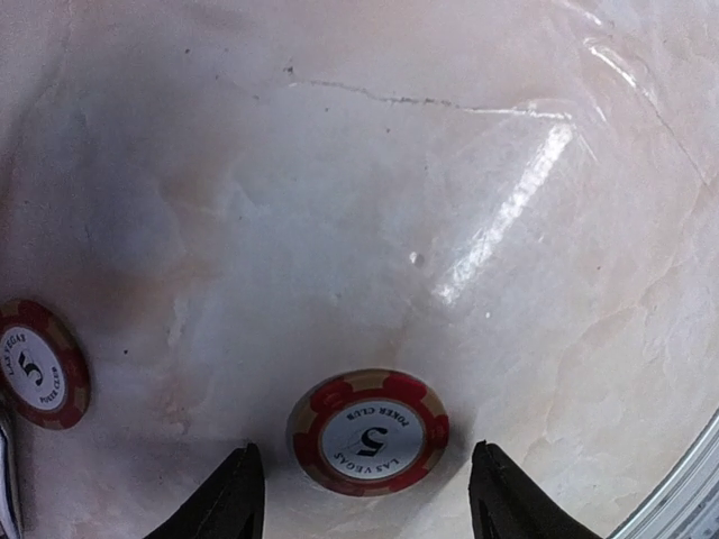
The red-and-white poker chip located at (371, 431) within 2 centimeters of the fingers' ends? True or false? true
